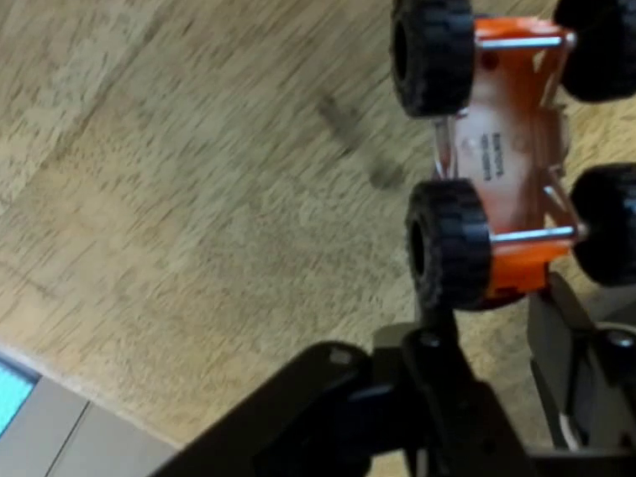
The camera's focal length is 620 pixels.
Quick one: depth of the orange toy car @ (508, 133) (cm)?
It's roughly 13.7 centimetres from the lens.
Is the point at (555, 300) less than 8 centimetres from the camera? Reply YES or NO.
NO
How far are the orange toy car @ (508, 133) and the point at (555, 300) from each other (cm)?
Roughly 4.3 centimetres in a straight line.
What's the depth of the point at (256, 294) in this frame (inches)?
It's 10.4 inches away.
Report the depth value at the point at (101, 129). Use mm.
About 229 millimetres.
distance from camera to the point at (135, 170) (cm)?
About 23.7 centimetres.
